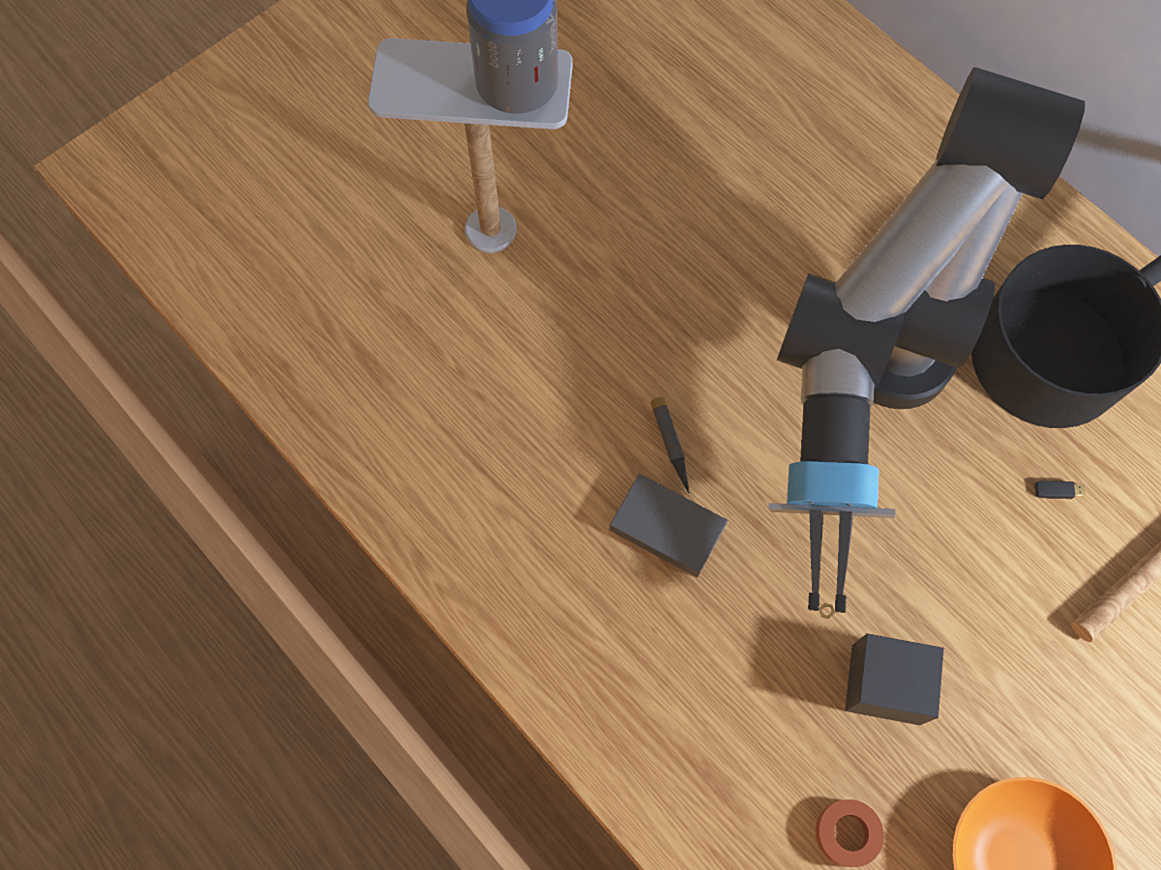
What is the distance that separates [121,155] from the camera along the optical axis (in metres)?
1.339

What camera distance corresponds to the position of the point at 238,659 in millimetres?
2003

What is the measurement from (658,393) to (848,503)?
0.263 m

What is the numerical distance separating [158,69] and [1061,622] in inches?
82.71

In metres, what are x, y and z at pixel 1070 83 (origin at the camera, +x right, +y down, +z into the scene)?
(0.562, -0.404, 1.330)

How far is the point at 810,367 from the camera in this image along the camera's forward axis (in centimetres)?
110.1

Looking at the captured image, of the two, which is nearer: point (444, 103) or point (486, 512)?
point (444, 103)

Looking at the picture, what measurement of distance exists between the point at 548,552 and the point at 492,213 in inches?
14.65

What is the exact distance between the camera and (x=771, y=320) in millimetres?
1268

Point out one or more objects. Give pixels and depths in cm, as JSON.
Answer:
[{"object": "pot", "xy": [1069, 335], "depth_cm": 125.8}, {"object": "marker", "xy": [669, 438], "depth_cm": 120.3}]

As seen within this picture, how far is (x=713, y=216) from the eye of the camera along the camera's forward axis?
1314 millimetres

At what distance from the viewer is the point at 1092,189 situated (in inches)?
55.61

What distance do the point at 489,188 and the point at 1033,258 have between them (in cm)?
56.8

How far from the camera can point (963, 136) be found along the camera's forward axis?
995 mm

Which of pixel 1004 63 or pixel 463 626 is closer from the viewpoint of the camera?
pixel 463 626

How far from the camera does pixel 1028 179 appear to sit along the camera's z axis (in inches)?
39.45

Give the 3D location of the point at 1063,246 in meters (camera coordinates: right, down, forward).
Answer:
(0.498, -0.194, 1.193)
